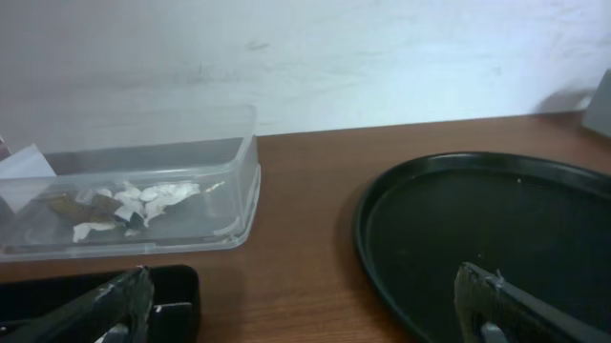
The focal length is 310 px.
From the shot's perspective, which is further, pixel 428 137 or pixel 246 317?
pixel 428 137

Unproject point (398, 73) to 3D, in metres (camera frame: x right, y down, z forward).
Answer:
(0.171, -0.185, 0.578)

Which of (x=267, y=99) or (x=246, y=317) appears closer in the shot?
(x=246, y=317)

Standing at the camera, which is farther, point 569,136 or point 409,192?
point 569,136

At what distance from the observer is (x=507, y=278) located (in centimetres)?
29.6

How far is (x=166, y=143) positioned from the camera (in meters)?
0.613

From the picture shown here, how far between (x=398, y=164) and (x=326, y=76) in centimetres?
22.5

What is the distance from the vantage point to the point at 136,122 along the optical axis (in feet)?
1.936

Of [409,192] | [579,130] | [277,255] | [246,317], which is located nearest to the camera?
[246,317]

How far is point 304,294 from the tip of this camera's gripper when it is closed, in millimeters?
218

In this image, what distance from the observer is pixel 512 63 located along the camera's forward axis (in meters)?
0.579

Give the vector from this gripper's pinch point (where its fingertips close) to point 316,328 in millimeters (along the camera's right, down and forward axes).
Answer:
(9, 101, 171)

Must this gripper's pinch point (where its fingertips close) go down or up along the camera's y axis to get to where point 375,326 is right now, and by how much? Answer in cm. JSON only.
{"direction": "down", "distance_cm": 9.9}

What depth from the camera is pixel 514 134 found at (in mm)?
572

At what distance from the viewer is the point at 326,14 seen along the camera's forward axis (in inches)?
20.48

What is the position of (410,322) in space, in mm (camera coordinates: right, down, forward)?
(83, 119, 245)

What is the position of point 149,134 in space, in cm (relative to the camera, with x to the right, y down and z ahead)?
(-30.9, -7.4, 60.5)

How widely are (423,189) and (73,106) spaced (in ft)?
2.051

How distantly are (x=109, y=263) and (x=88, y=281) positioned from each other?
0.065 m

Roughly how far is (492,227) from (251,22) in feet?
1.544

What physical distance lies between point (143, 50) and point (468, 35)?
57.0cm

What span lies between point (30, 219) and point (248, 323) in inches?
10.96

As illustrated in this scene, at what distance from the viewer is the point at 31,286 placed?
0.276 m

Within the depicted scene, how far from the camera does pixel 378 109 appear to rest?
611 mm

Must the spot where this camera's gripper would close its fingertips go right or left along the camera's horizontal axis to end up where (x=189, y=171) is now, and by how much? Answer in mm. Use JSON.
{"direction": "left", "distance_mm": 114}

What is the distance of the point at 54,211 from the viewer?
33.9 cm

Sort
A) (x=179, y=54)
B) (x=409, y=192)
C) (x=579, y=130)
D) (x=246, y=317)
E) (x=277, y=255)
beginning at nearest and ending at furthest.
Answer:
(x=246, y=317)
(x=277, y=255)
(x=409, y=192)
(x=179, y=54)
(x=579, y=130)
